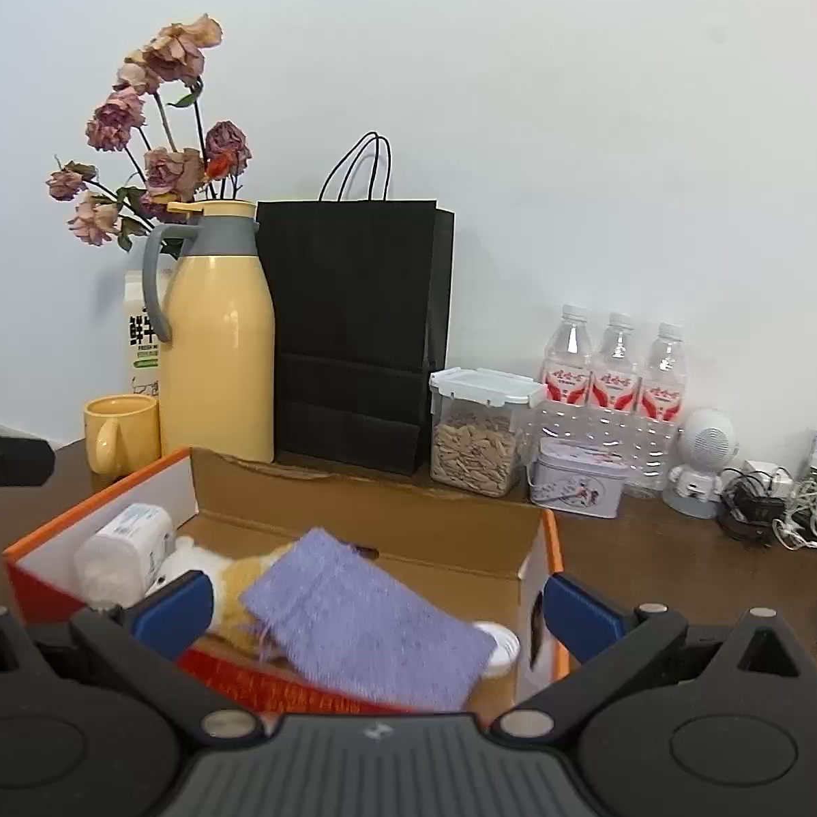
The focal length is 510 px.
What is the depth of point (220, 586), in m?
0.289
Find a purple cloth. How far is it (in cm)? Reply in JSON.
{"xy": [350, 626], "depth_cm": 28.9}
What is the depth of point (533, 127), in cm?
53.9
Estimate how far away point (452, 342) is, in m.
0.669
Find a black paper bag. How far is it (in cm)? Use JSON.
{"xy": [358, 275], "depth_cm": 57.4}
